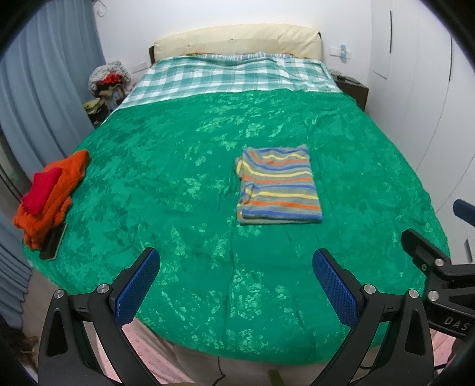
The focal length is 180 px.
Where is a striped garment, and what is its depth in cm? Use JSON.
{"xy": [278, 185], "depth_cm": 43.5}
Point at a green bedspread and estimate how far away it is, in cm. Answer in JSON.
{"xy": [236, 291], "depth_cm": 30.4}
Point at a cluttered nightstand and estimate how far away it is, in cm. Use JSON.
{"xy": [350, 86], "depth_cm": 121.7}
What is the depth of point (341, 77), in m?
1.311
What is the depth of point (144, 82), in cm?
131.8
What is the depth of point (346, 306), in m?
0.062
